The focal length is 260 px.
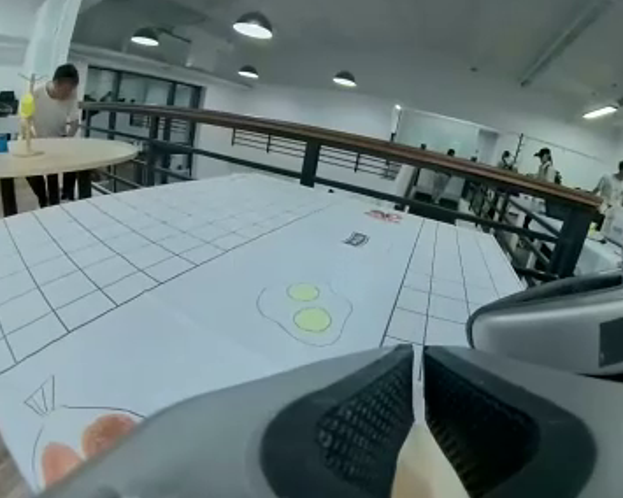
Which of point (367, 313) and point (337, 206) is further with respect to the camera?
point (337, 206)

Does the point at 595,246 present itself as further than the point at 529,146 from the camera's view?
No

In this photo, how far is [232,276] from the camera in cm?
41.8

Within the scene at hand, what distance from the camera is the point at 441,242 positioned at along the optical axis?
652 mm

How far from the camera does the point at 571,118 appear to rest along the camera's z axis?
3148 mm

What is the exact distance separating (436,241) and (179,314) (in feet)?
1.976

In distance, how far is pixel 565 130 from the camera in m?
3.286

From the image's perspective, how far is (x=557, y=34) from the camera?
1882 mm

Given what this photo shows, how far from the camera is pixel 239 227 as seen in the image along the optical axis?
59.1 cm

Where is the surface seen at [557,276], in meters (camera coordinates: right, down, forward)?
(1.046, 0.157, 0.833)

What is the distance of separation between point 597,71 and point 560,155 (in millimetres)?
1905

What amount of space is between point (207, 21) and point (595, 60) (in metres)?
7.206

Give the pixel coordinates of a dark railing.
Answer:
[374, 155]

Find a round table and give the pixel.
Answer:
(41,155)

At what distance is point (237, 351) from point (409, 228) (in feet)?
1.959

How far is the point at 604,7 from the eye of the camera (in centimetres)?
93.8

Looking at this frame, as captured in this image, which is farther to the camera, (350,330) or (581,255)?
(581,255)

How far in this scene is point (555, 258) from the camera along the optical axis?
2.838 ft

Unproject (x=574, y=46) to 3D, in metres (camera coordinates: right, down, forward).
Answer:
(3.473, -2.966, 1.847)
